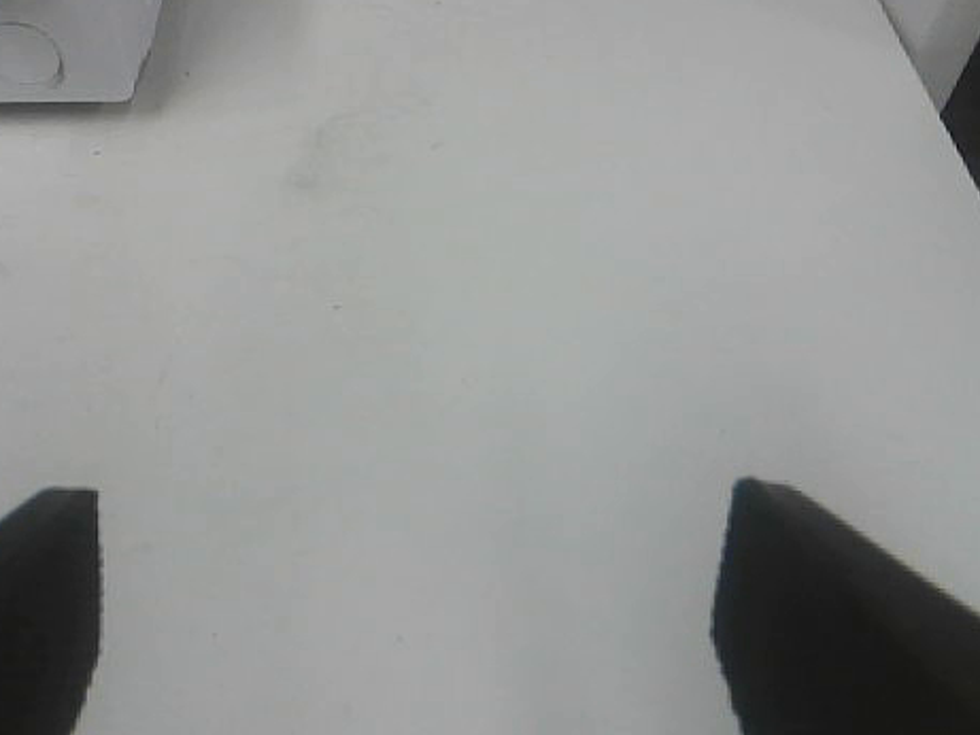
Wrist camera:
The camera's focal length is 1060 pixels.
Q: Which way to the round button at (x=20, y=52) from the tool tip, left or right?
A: left
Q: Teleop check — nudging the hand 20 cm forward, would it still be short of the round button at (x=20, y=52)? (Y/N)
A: Y
